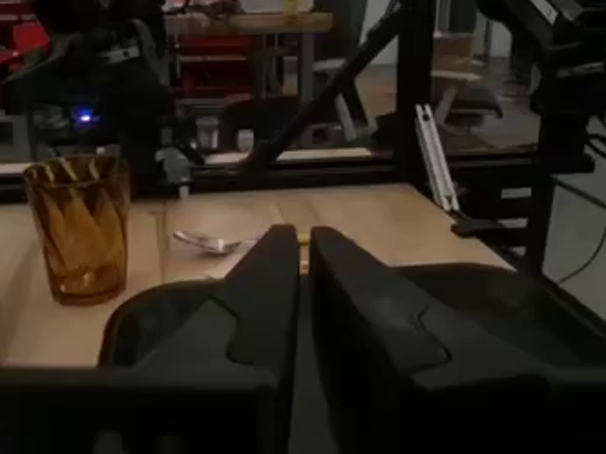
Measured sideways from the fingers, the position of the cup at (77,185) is 16.2cm to the left.
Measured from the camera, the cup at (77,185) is 49.3cm away.
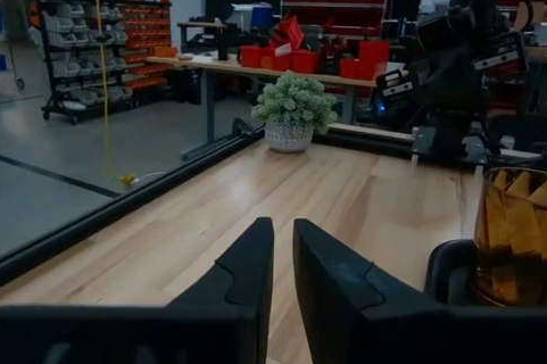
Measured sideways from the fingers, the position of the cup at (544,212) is 22.5cm to the right.
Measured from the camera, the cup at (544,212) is 29.6cm away.
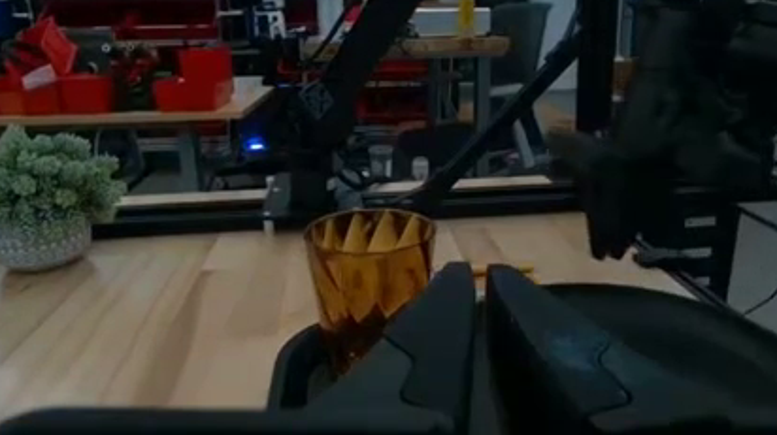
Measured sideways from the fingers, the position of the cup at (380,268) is 4.5cm to the left.
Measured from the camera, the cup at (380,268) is 39.1cm away.
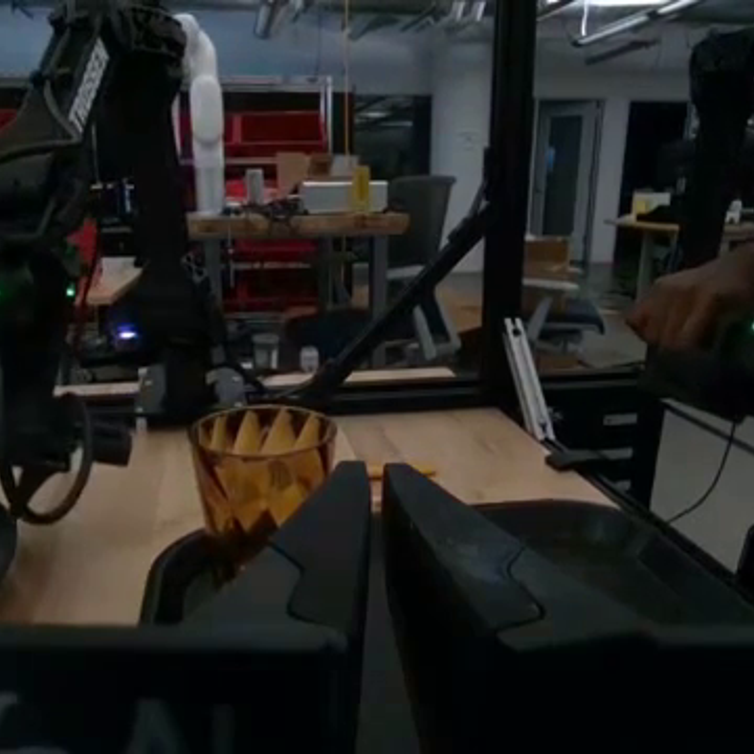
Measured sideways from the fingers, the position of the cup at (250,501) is 5.4cm to the left.
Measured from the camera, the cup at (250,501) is 39.8cm away.
